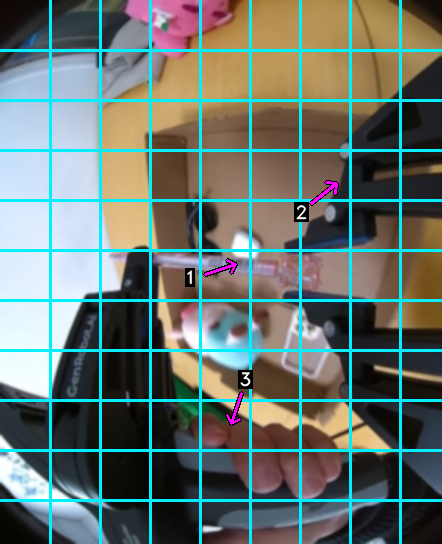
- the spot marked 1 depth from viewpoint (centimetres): 14.0
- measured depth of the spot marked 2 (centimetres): 21.5
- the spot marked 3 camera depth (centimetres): 8.2
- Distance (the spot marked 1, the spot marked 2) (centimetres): 17.9
